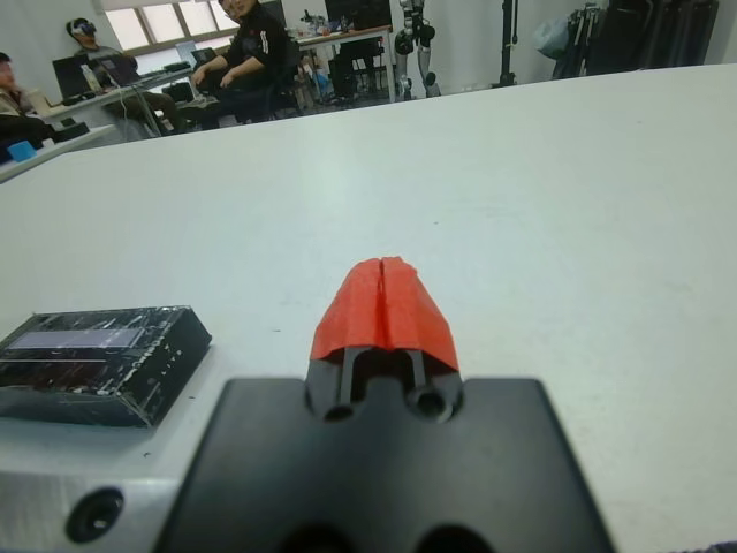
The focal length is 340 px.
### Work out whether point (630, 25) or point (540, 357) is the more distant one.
point (630, 25)

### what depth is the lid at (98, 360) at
6 inches

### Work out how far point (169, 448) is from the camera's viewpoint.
6 inches

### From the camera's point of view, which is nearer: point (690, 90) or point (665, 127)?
point (665, 127)

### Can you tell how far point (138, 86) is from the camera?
89 inches

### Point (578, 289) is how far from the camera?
7 inches

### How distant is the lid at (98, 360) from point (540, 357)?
8 inches

